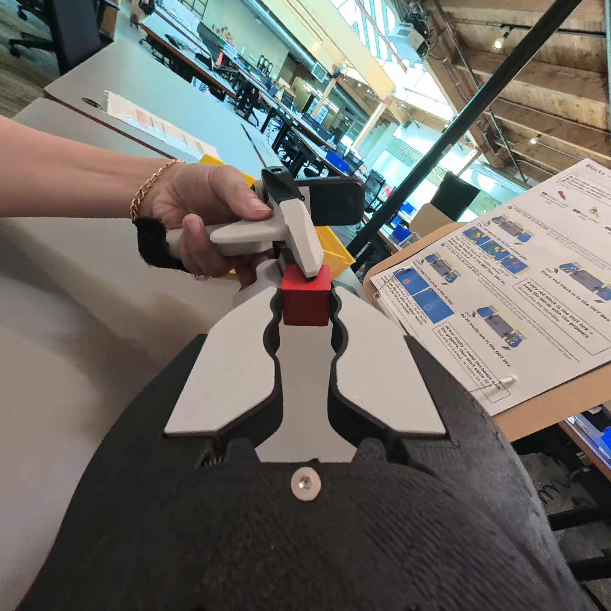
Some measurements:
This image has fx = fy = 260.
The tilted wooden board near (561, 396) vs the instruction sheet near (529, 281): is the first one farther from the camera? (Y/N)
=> N
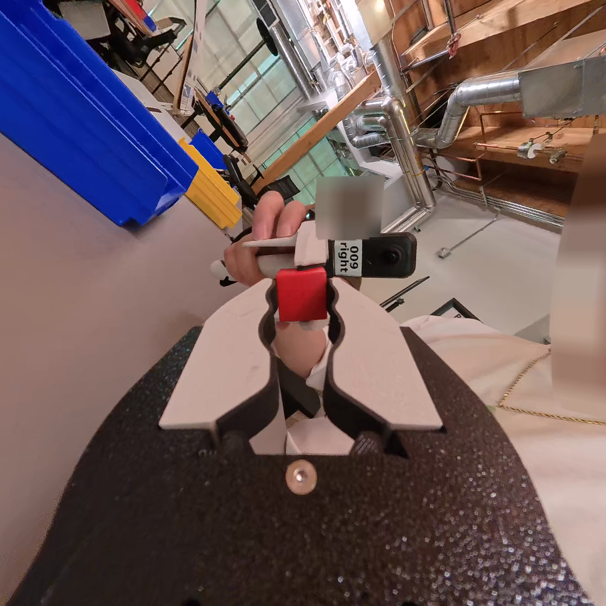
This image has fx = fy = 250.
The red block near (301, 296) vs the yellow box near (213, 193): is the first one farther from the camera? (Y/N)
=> N
